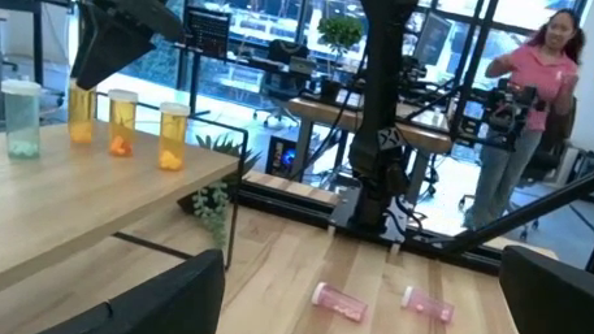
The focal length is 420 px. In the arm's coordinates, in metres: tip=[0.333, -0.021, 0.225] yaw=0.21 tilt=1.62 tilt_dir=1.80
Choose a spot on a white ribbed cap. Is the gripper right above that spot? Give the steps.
White ribbed cap: at (17, 87)
Where the gripper would land: below the image
Error right in the image: about -0.258 m
Error up in the image: about 0.243 m
Image right, in the arm's axes = (cos(yaw), sin(yaw)) = (cos(0.21), sin(0.21)) = (0.978, 0.208)
Image up, in the arm's axes = (-sin(yaw), cos(yaw)) = (-0.208, 0.978)
Move = error right * image right + error up * image up = -0.258 * (0.978, 0.208) + 0.243 * (-0.208, 0.978) = (-0.303, 0.184) m
Goal = tip + move = (0.333, -0.021) + (-0.303, 0.184) = (0.030, 0.163) m
Distance to move = sqrt((-0.303)^2 + 0.184^2) = 0.354 m
Lined up (within 0.02 m)? 0.354 >= 0.02, so no
